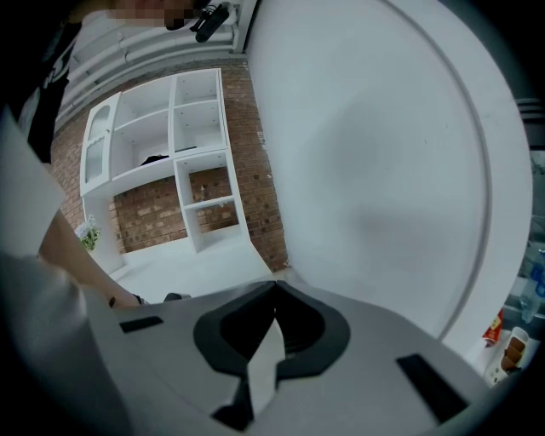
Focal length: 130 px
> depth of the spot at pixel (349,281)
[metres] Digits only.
0.459
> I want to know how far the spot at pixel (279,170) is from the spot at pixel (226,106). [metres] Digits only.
0.740
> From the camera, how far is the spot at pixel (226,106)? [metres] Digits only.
0.842
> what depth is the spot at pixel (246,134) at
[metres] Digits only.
0.918
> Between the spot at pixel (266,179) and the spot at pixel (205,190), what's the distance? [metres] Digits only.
0.465
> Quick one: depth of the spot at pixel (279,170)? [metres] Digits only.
0.852
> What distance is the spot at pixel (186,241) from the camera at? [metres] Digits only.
0.745
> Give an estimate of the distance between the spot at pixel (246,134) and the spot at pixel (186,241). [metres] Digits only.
0.919
